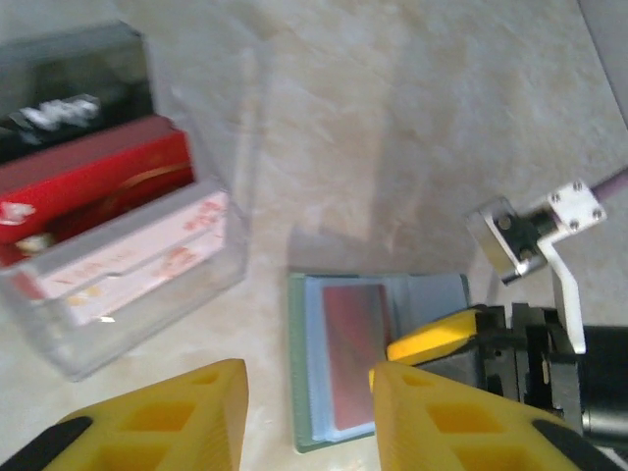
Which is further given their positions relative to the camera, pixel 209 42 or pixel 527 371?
pixel 209 42

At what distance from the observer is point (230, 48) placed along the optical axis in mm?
273

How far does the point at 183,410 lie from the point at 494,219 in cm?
16.5

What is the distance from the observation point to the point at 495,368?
0.174 m

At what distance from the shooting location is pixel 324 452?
0.232 m

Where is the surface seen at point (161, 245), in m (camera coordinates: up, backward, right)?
(-0.003, -0.183, -0.069)

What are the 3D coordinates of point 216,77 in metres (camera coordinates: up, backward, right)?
(0.110, -0.263, -0.062)

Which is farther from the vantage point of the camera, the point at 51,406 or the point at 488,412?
the point at 51,406

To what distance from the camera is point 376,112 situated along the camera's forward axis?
0.318m

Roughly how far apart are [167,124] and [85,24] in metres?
0.122

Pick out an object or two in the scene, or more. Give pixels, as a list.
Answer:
- clear plastic tray (119, 255)

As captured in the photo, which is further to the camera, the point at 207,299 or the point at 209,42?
the point at 209,42

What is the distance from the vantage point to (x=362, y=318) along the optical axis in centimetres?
25.5

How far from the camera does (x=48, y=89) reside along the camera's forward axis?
0.150 m

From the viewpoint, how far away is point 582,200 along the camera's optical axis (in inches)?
6.84

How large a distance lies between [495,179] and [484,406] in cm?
34.0

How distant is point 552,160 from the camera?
0.413 meters

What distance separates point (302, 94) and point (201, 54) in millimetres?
76
